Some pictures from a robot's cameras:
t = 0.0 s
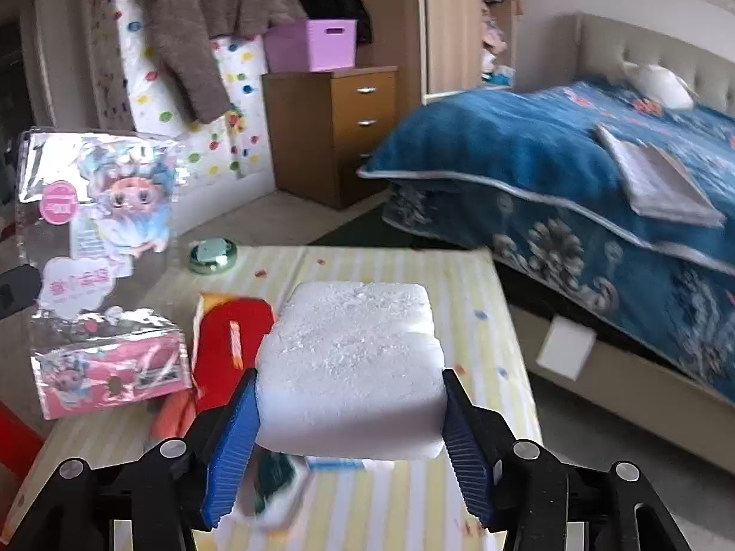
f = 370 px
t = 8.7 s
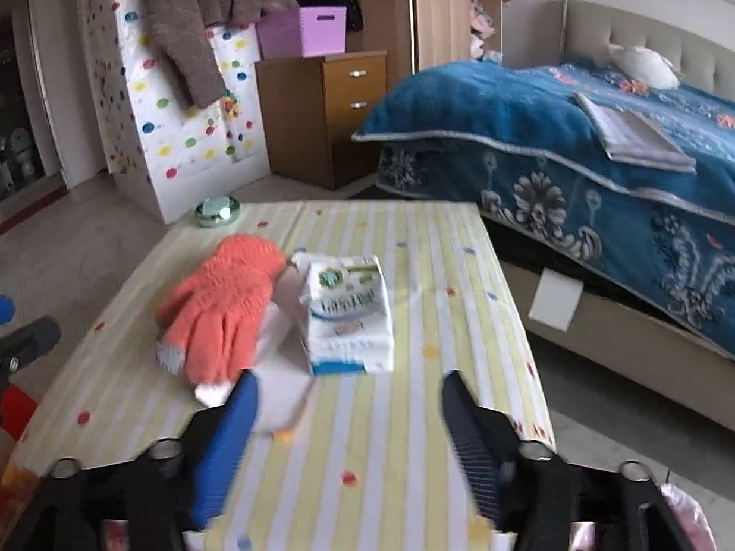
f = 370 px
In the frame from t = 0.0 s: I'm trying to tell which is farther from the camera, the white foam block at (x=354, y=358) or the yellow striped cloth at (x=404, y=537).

the yellow striped cloth

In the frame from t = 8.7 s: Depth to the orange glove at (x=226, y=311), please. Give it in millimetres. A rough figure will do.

281 mm

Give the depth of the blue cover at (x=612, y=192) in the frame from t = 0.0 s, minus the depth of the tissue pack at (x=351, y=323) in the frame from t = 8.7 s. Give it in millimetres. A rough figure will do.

91 mm

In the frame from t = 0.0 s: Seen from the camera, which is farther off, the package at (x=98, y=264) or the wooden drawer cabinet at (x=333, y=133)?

the wooden drawer cabinet

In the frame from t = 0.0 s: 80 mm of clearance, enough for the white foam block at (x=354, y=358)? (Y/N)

Y

